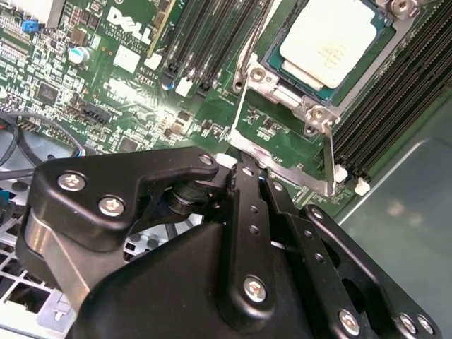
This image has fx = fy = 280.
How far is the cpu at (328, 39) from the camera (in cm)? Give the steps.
True span ≈ 4.4 cm
Opposite edges: (296, 17), (358, 61)
Apparent span = √((358 - 296)² + (61 - 17)²) = 76 px
Distance = focal length · true span / apparent span = 280 · 4.4 / 76 = 16.2 cm
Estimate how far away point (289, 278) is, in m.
0.083
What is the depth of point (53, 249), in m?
0.069
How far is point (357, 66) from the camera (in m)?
0.168
